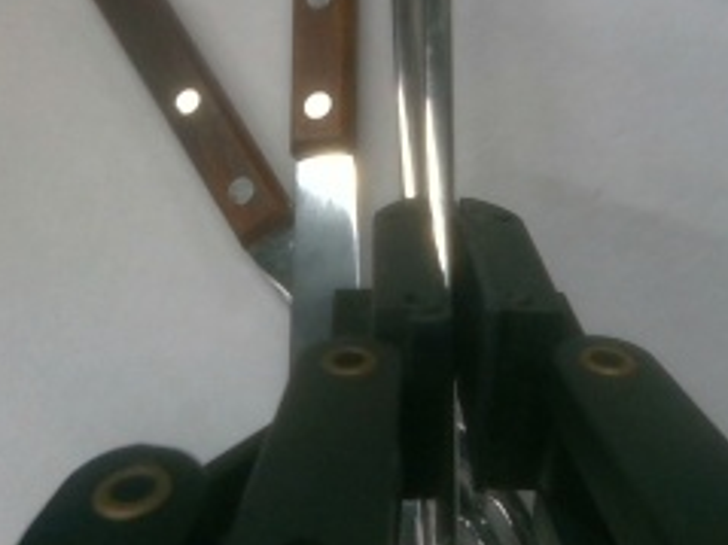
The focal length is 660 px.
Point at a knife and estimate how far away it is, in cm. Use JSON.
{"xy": [202, 117], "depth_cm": 14.7}
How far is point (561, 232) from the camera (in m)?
0.13
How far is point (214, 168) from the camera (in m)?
0.14
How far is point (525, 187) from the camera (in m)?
0.14
